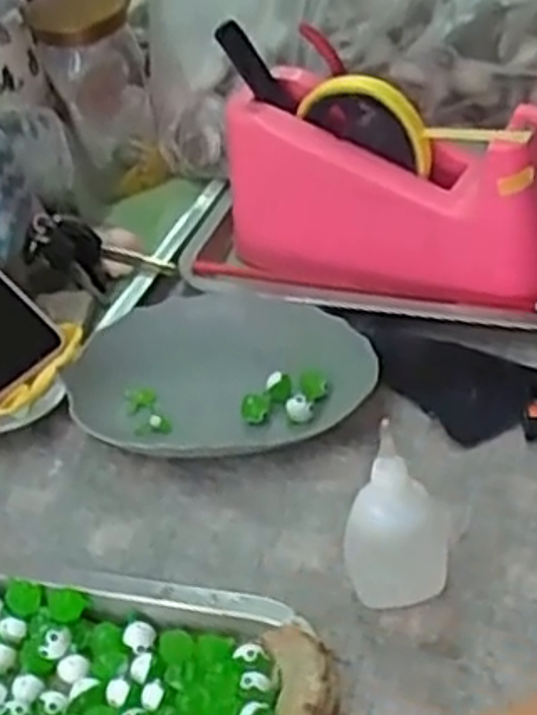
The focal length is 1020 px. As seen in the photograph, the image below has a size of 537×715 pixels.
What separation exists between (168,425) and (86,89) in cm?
25.7

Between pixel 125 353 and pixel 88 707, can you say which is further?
pixel 125 353

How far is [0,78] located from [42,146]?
5.2 cm

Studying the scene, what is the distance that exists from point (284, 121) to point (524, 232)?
14.8cm

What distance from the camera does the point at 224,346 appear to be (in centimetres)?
57.4

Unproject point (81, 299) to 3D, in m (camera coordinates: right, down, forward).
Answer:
(-0.115, -0.035, 0.634)

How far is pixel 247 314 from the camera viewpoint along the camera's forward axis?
0.579 meters

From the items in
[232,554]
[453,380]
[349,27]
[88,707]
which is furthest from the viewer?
[349,27]

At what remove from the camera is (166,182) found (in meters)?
0.742

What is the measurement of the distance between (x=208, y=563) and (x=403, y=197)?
23.3cm

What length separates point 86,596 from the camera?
453 millimetres

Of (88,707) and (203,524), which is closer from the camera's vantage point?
(88,707)

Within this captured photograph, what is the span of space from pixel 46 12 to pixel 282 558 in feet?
1.350

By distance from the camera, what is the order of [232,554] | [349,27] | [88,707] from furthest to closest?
1. [349,27]
2. [232,554]
3. [88,707]

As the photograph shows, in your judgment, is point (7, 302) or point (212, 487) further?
point (7, 302)

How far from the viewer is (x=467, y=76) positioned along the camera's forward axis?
2.171 ft

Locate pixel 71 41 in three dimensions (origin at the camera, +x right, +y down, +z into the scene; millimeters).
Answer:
(-126, -201, 674)

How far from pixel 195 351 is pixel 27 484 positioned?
118 millimetres

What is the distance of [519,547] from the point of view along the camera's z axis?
46.9 cm

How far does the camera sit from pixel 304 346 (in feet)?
1.857

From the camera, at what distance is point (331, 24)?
0.639 meters

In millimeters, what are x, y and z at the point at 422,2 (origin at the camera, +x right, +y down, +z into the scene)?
(102, -234, 704)

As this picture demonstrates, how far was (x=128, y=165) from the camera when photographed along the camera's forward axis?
725 mm
